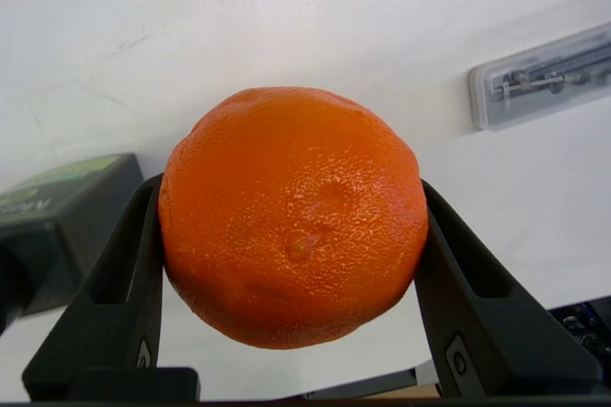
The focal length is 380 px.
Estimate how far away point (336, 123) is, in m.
0.086
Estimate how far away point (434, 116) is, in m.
0.216
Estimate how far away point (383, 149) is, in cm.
8.7
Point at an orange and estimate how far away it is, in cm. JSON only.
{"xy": [292, 205], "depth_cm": 8.0}
